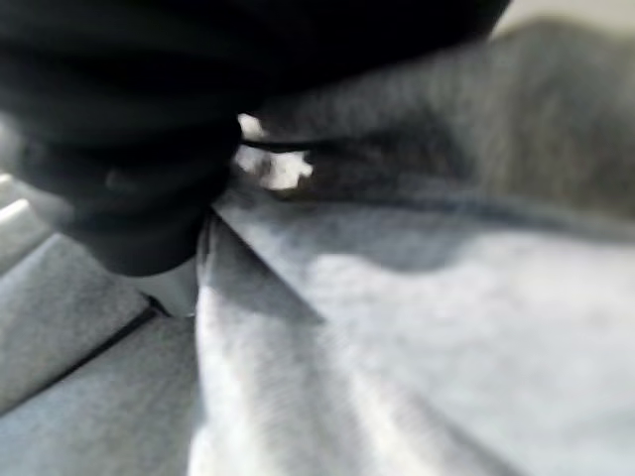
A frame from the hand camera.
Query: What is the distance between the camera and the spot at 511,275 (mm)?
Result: Roughly 63 millimeters from the viewpoint.
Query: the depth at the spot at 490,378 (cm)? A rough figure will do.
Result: Around 5 centimeters.
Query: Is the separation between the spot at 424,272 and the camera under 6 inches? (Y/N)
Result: Y.
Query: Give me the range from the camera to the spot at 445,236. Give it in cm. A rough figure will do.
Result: Looks like 7 centimeters.
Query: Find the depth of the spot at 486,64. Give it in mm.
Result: That's 69 millimeters.
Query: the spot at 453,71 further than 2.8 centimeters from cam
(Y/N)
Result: Y.
